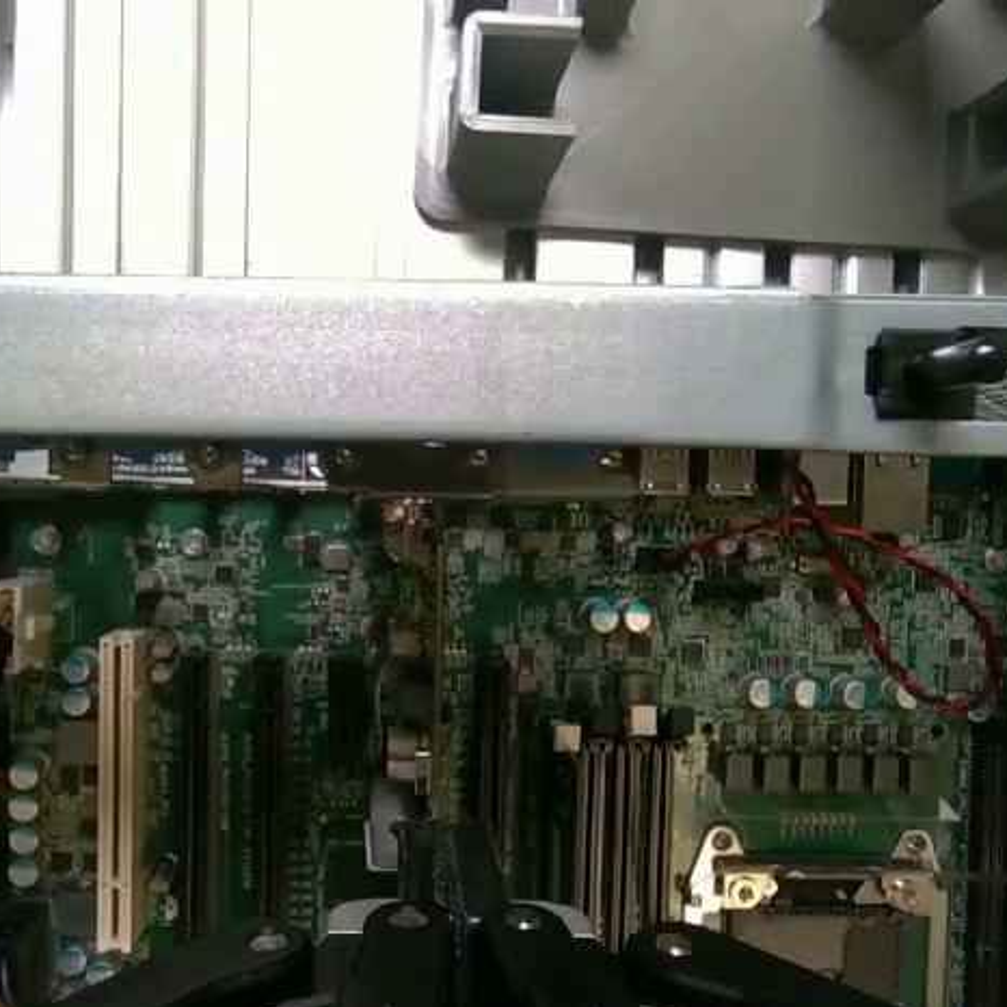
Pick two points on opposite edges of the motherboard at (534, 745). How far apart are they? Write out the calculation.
Physical size ≈ 27.5 cm
Opposite edges: (12, 731), (971, 758)
Apparent size = √((971 - 12)² + (758 - 731)²) = 959 px
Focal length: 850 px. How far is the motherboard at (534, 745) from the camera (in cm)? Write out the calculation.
Depth = focal length × physical size / apparent size = 850 × 27.5 / 959 = 24.4 cm
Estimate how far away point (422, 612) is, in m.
0.239
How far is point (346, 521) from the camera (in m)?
0.240
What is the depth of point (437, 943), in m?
0.100
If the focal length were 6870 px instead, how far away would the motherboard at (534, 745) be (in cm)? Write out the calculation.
Depth = focal length × physical size / apparent size = 6870 × 27.5 / 959 = 197.0 cm
